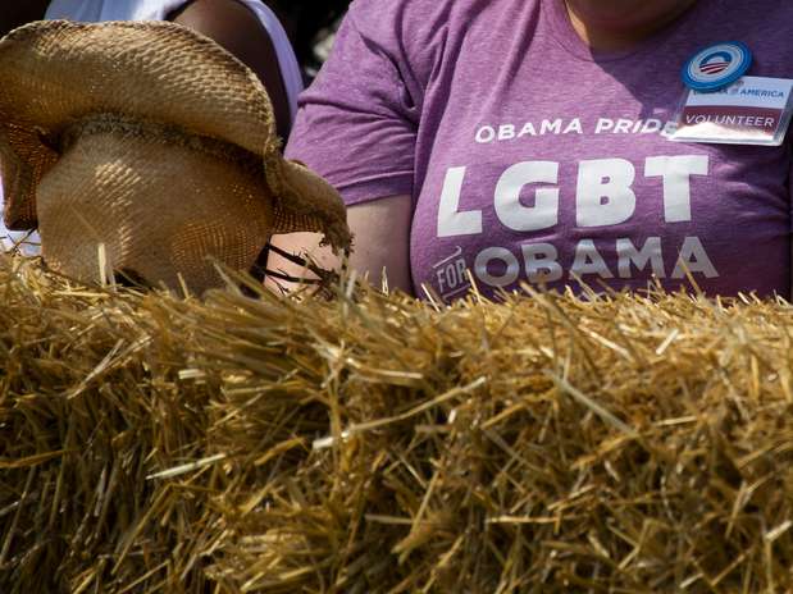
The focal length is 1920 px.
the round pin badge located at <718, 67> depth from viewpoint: 149.0 centimetres
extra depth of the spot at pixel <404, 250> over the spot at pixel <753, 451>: 50.1 centimetres
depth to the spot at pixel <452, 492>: 111.2 centimetres
